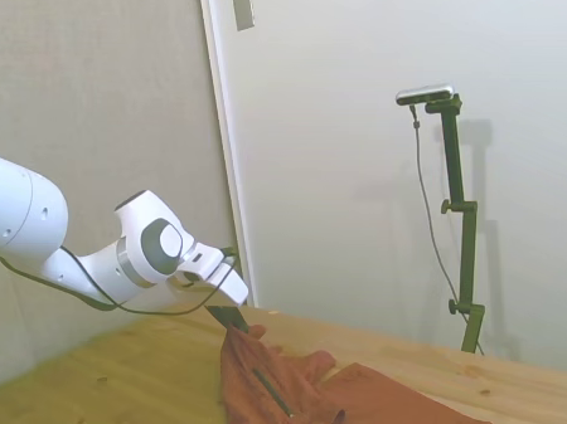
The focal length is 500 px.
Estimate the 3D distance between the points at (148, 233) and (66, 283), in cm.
14.2
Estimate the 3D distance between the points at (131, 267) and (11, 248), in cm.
21.3
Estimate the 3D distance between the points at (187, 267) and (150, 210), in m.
0.118
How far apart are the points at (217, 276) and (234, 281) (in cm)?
3.4
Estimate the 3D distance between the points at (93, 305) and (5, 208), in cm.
30.1
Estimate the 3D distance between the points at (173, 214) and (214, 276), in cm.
13.2
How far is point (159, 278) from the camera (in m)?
0.790
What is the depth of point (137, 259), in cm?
76.6
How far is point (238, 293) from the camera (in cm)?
87.6
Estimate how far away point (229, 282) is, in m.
0.868
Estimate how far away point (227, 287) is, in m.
0.864
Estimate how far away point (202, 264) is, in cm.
85.8
